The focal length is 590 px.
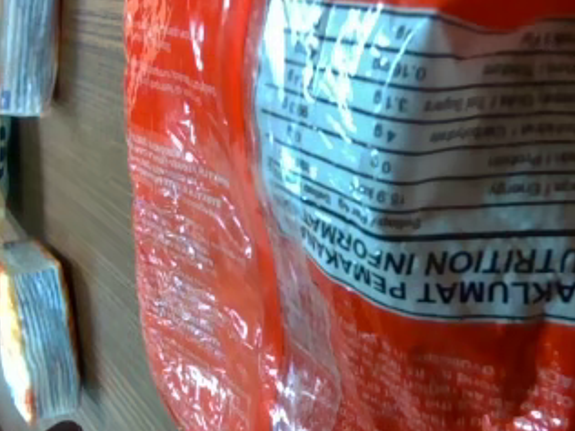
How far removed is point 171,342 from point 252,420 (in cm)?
2.7

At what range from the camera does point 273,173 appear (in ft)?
0.241

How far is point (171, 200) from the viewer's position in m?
0.105

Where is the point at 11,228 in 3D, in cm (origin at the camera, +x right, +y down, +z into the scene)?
(-14.8, 0.7, 31.8)

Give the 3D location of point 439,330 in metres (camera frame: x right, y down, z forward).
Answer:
(0.016, 0.012, 0.063)

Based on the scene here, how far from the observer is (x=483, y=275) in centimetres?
6.0

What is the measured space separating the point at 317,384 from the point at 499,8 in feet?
0.174

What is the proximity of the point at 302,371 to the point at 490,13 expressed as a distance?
53mm

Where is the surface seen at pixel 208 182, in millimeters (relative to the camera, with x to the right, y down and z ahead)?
(-12, -5, 94)

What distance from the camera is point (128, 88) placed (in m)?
0.109

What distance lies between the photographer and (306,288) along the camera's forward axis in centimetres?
7.6

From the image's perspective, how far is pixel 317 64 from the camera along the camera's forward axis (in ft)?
0.208

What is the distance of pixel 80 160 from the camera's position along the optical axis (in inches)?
9.24

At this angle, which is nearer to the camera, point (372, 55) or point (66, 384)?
point (372, 55)

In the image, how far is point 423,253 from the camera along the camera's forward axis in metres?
0.060

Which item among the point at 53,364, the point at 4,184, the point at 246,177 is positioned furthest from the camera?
the point at 4,184

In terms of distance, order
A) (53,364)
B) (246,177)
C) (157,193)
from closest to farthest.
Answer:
1. (246,177)
2. (157,193)
3. (53,364)

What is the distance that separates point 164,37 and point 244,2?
0.078 feet

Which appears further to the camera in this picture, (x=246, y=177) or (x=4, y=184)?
(x=4, y=184)

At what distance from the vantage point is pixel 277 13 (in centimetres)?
6.8

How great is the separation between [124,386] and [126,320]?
0.104 ft
